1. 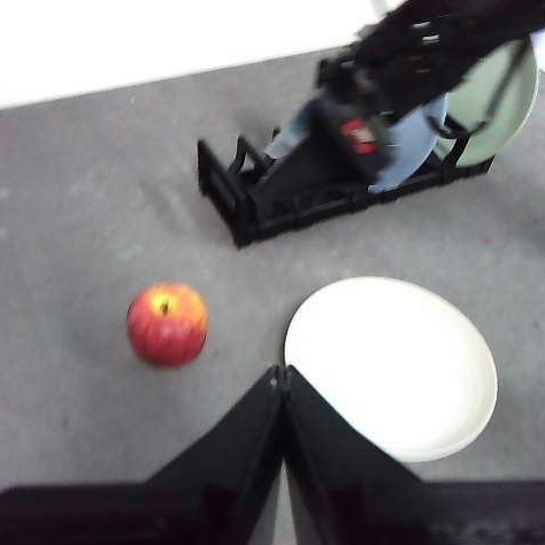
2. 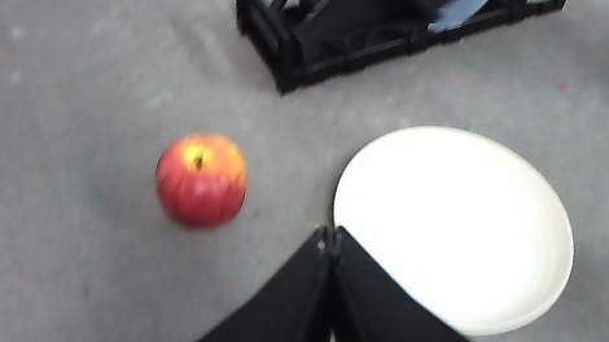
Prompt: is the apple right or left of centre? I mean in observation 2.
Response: left

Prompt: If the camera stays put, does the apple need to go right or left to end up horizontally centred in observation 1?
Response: right

